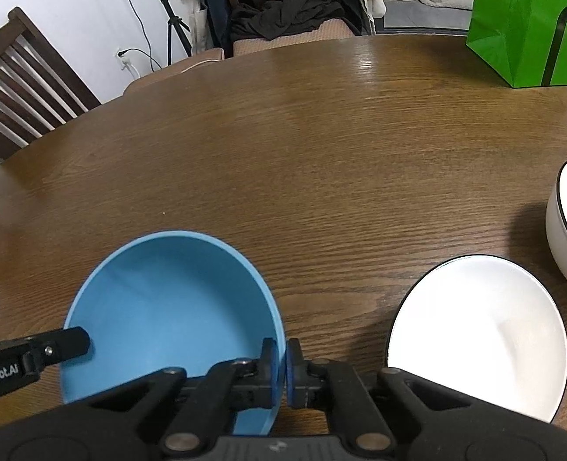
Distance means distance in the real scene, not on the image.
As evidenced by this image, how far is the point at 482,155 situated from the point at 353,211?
142 mm

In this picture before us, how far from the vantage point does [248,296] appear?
0.549ft

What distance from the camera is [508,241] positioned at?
0.22 m

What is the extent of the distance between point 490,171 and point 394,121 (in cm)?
10.3

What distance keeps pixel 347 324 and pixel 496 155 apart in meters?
0.21

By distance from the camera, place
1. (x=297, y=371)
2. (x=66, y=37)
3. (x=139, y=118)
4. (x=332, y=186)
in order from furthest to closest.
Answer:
(x=66, y=37), (x=139, y=118), (x=332, y=186), (x=297, y=371)

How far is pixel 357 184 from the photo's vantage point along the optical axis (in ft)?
0.87

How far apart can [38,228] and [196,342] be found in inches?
11.87

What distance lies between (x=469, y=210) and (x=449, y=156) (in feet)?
0.19

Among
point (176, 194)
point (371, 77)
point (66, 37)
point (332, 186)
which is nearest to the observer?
point (332, 186)

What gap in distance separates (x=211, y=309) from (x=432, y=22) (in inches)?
93.35

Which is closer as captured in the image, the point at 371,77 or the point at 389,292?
the point at 389,292

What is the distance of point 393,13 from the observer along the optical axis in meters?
1.80

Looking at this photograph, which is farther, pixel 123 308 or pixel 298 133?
pixel 298 133

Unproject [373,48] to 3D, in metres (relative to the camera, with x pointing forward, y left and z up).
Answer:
(0.361, -0.114, 0.237)

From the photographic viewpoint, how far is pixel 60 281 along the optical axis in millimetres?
279

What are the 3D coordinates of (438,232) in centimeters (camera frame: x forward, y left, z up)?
(23.1, -12.0, 0.1)

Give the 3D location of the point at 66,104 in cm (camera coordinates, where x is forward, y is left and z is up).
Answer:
(75.8, 63.4, 39.6)

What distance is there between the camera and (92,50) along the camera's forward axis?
0.96 meters

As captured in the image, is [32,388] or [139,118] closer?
[32,388]

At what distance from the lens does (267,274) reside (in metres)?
0.24

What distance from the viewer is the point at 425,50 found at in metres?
0.35

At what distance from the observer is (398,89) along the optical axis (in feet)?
1.03
